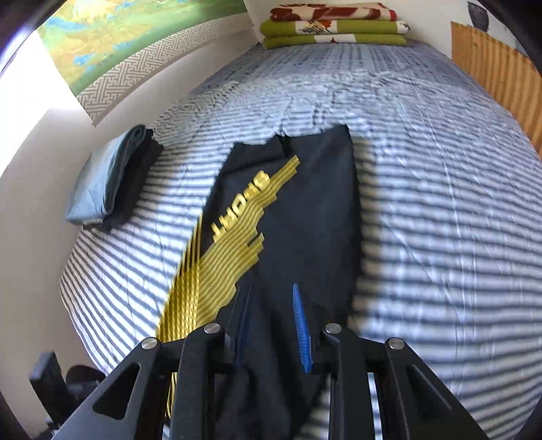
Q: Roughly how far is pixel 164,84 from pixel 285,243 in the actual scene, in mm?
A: 938mm
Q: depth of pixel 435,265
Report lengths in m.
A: 0.178m
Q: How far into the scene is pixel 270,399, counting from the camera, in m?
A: 0.155m
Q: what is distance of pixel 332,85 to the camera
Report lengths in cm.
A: 42.9cm
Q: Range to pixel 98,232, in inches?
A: 17.5in
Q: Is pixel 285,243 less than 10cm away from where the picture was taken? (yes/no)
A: no
